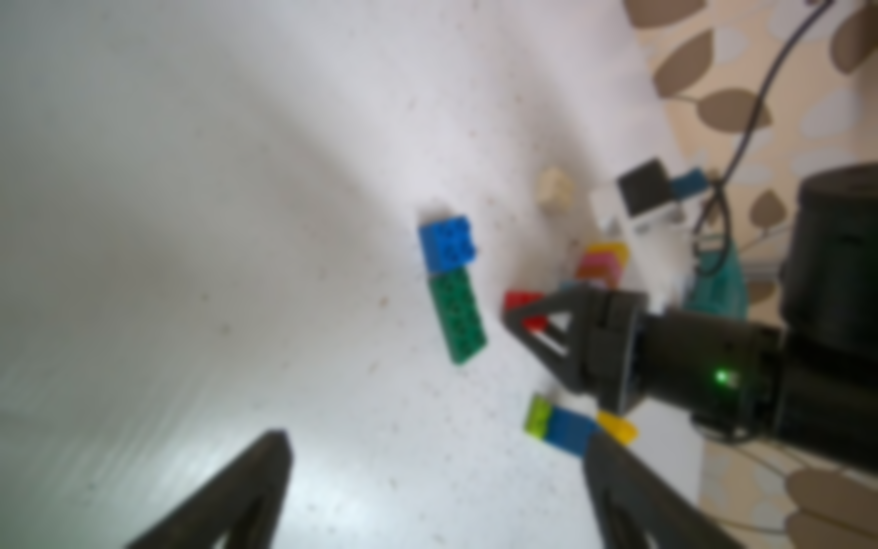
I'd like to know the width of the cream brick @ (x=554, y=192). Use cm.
4.1 cm
